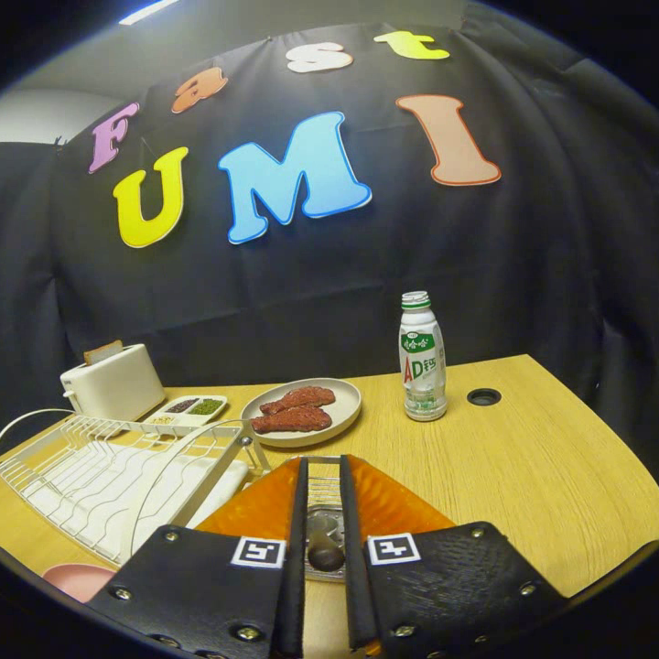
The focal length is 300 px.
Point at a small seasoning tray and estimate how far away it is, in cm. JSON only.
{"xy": [191, 407], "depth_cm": 55.2}
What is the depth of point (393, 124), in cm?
44.1
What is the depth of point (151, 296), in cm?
71.0
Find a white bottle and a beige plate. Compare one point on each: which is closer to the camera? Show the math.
White bottle: at (422, 357), depth ~ 35.3 cm
Beige plate: at (345, 395), depth ~ 49.7 cm
Comparison: 35.3 < 49.7
Answer: white bottle
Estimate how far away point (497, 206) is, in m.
0.451
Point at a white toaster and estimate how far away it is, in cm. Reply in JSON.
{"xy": [113, 380], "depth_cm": 49.5}
